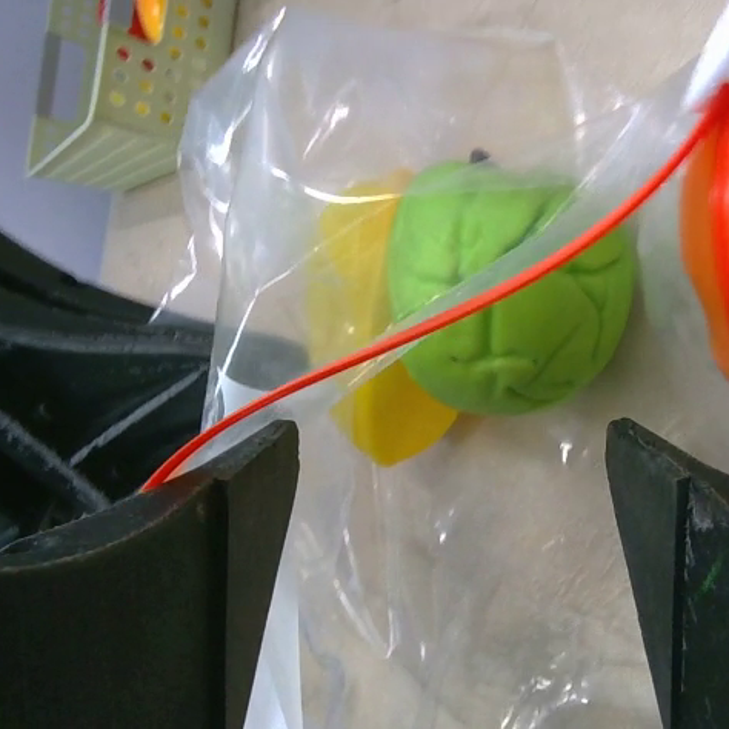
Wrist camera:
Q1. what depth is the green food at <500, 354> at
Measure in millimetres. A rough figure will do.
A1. 150 millimeters

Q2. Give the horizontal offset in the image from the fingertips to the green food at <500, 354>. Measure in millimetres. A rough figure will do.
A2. Right: 12 millimeters

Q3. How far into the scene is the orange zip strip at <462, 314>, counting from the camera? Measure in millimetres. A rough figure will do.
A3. 137 millimeters

